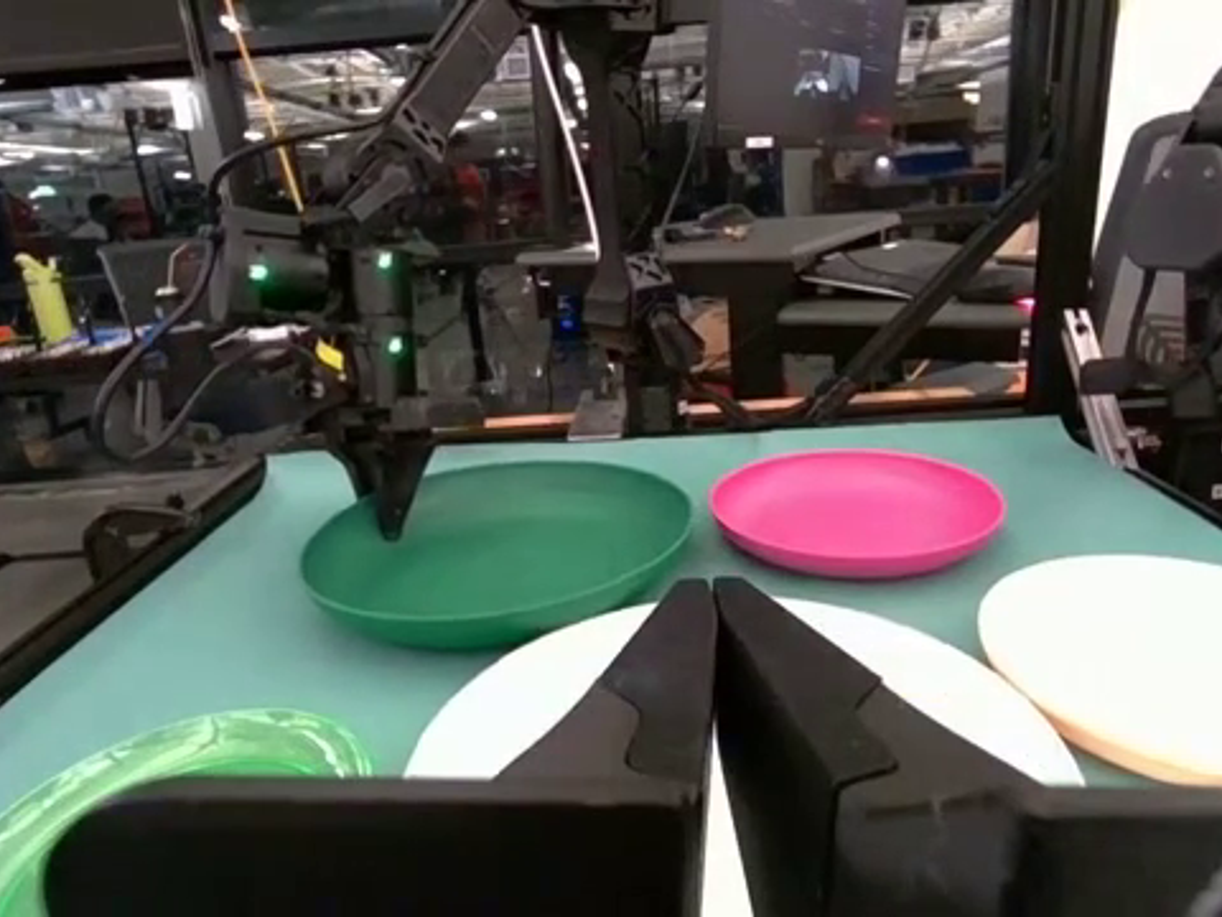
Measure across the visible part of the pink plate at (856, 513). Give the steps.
Real size ≈ 18.9 cm
Opposite edges: (714, 514), (1004, 514)
Size in the image = 1004 − 714 = 290 px
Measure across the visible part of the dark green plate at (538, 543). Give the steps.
Real size ≈ 23.9 cm
Opposite edges: (304, 575), (686, 536)
Size in the image = √((686 − 304)² + (575 − 536)²) = 384 px
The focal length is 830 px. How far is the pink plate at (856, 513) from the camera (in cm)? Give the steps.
Distance = focal length × real size / size in the image = 830 × 18.9 / 290 = 54.1 cm
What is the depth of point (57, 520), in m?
3.04
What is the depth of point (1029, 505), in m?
0.59
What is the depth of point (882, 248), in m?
1.28
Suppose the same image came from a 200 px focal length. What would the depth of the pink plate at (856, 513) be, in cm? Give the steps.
Distance = focal length × real size / size in the image = 200 × 18.9 / 290 = 13.0 cm
